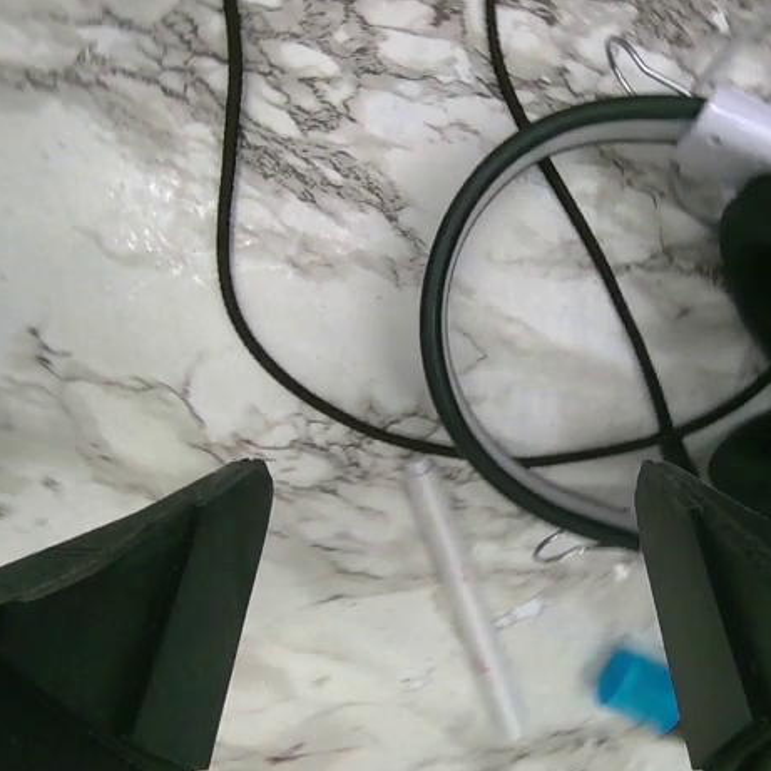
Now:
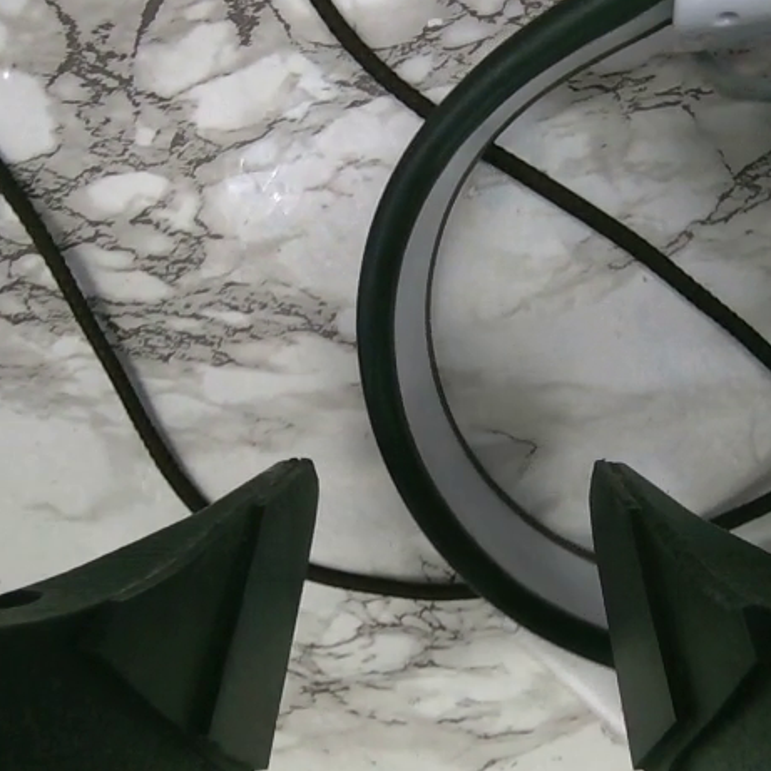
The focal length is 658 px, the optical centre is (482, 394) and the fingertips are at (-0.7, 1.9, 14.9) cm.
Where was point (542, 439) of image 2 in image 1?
[491, 353]
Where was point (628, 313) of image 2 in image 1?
[576, 296]
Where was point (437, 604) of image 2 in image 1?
[364, 444]
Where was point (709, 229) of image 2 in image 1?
[639, 271]
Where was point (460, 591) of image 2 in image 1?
[391, 438]
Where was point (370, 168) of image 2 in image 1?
[470, 134]
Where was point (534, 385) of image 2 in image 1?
[503, 315]
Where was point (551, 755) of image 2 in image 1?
[385, 605]
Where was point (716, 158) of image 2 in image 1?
[658, 232]
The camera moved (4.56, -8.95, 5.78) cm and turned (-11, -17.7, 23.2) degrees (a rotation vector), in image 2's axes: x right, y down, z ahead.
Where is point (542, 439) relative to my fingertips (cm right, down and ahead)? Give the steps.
In image 1: (491, 353)
Lens distortion: small
Without the rotation = (491, 353) rotated by (11, 17.7, -23.2) degrees = (655, 177)
Disparity in y = 177 - 439 = -262 px
Pixels from centre = 177 - 394 = -217 px
Depth = (focal length × move down - pixels from centre × move ahead) / disparity = (658 × (-8.95) - (-217) × 5.78) / (-262) = (-5889.1 - (-1254.26)) / (-262) = -4634.84 / (-262) = 17.7 cm
Right of the camera = (x - centre x) × depth / focal length = (542 - 482) × 17.7 / 658 = 1.6 cm
Down from the camera = (y - centre y) × depth / focal length = (439 - 394) × 17.7 / 658 = 1.2 cm
From the fingertips = (right, down, depth) - fingertips = (1.6, 1.2, 17.7) - (-0.7, 1.9, 14.9) = (2.3, -0.7, 2.8) cm
Would closing now pinch that exact spot? no
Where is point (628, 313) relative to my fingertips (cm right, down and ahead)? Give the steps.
In image 1: (576, 296)
Lens distortion: small
Without the rotation = (576, 296) rotated by (11, 17.7, -23.2) degrees = (723, 70)
Disparity in y = 70 - 313 = -243 px
Pixels from centre = 70 - 394 = -324 px
Depth = (focal length × move down - pixels from centre × move ahead) / disparity = (658 × (-8.95) - (-324) × 5.78) / (-243) = (-5889.1 - (-1872.72)) / (-243) = -4016.38 / (-243) = 16.5 cm
Right of the camera = (x - centre x) × depth / focal length = (628 - 482) × 16.5 / 658 = 3.7 cm
Down from the camera = (y - centre y) × depth / focal length = (313 - 394) × 16.5 / 658 = -2.0 cm
From the fingertips = (right, down, depth) - fingertips = (3.7, -2.0, 16.5) - (-0.7, 1.9, 14.9) = (4.4, -3.9, 1.6) cm
Would closing now pinch that exact spot? no
